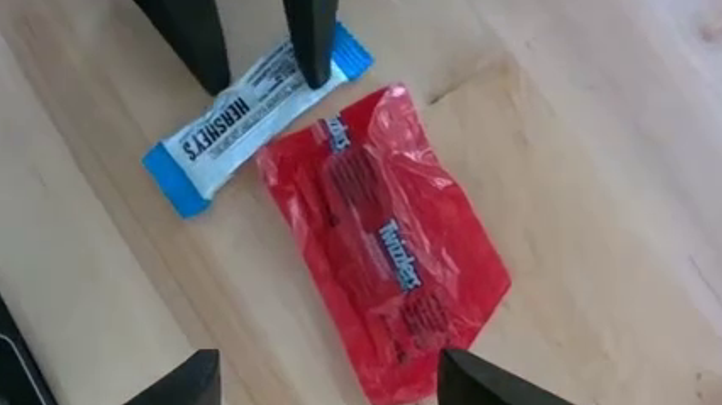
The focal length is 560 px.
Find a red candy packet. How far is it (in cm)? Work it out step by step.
Pixel: (405, 265)
Opposite edges: (317, 285), (472, 210)
Apparent size = √((472 − 317)² + (285 − 210)²) = 172 px
Real size ≈ 6.2 cm
Distance from the camera = focal length × real size / apparent size = 560 × 6.2 / 172 = 20.2 cm
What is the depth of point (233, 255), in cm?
22.2
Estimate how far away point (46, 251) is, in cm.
24.2
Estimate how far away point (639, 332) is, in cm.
18.7
